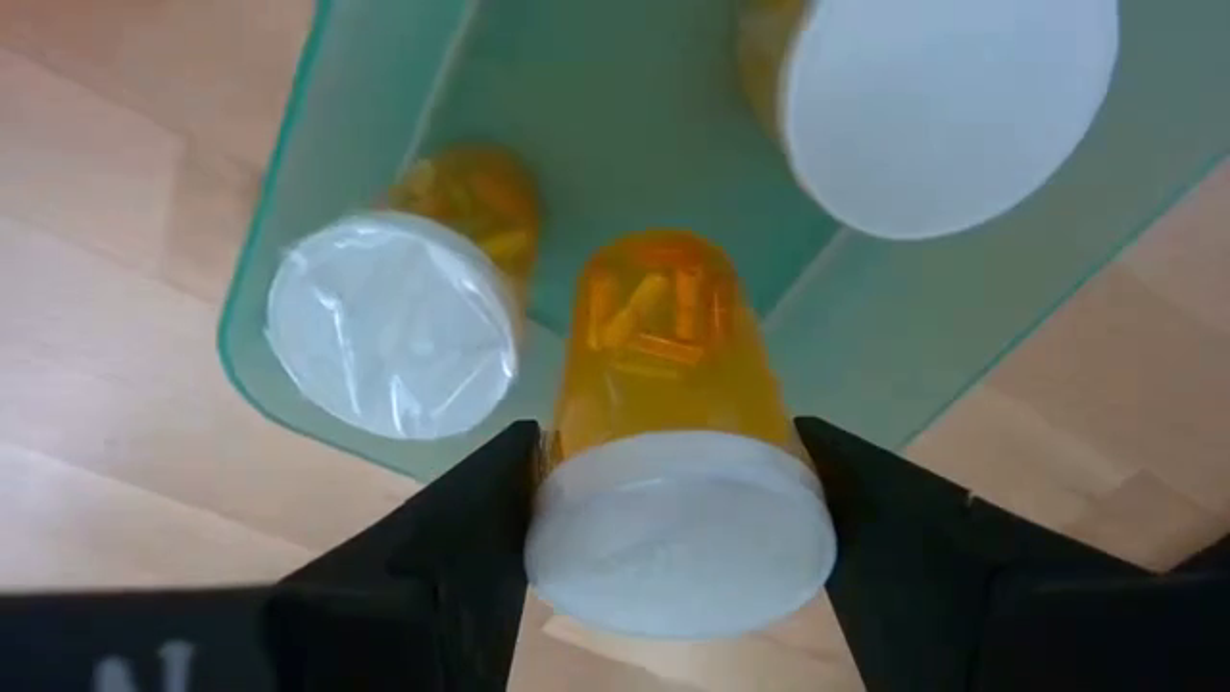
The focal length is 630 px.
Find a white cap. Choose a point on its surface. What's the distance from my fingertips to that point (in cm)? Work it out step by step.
Where the fingertips would meet: pixel (674, 450), depth ≈ 10.9 cm
White cap: pixel (681, 548), depth ≈ 8.1 cm
Ahead = object depth − fingertip depth = 8.1 − 10.9 = -2.8 cm
Right of the fingertips ≈ -0.2 cm
Down from the fingertips ≈ 0.8 cm
Total distance = √(ahead² + right² + down²) = √((-2.8)² + (-0.2)² + 0.8²) = 2.9 cm
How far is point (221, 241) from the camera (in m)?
0.183
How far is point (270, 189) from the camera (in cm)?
17.4
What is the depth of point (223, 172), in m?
0.172
